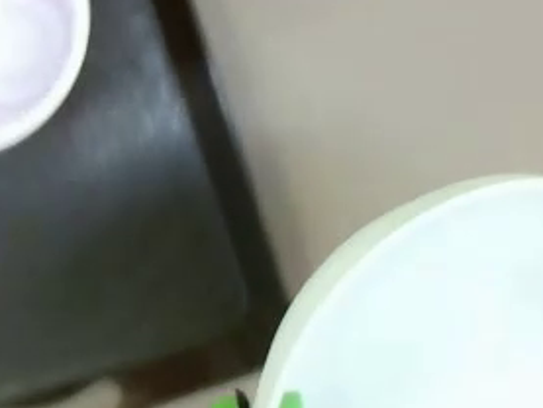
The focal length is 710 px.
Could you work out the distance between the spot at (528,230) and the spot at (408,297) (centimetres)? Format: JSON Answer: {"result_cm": 3.1}
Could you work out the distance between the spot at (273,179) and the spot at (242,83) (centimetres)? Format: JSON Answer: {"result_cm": 5.5}
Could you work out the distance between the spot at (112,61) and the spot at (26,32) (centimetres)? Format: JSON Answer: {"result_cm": 4.7}
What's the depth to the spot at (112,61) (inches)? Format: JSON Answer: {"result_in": 14.0}
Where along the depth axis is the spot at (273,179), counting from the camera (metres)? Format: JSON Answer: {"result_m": 0.389}
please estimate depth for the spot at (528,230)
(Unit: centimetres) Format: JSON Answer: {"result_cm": 15.4}
